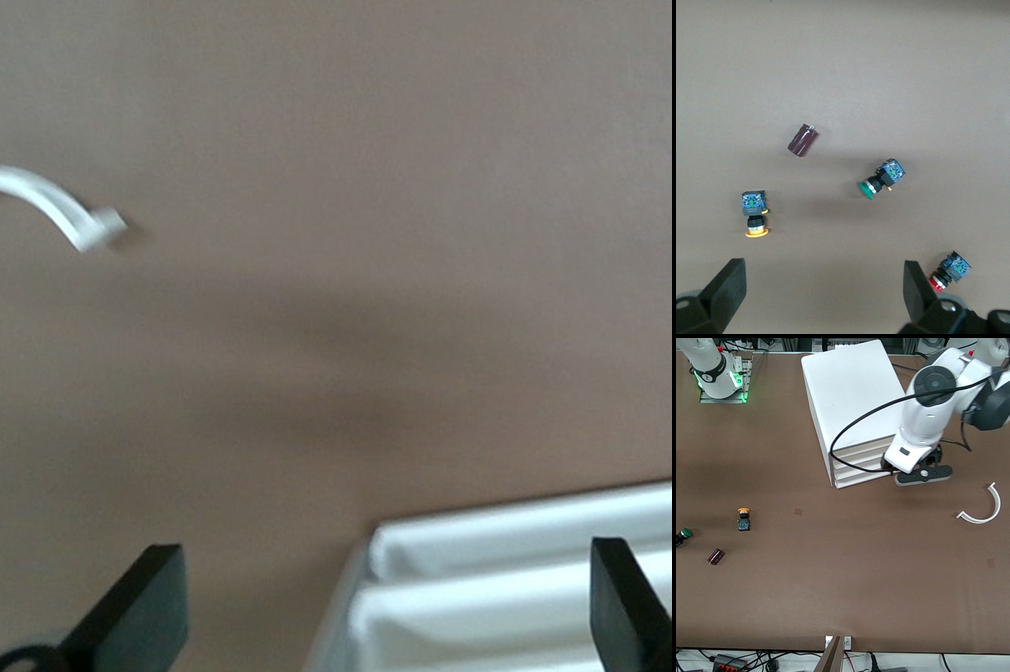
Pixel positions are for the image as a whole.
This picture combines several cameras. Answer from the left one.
**Question:** Forward gap along the gripper's axis between gripper tips and the fronts seen at (541,600)? [cm]
**Answer:** 20.0 cm

**Question:** Tell me whether the fronts seen at (541,600) sits left of the fingers. (Y/N)
**Answer:** N

**Question:** Teleop question: on the wrist feed, do I drive up or down to aim at the fronts seen at (541,600)?
**Answer:** down

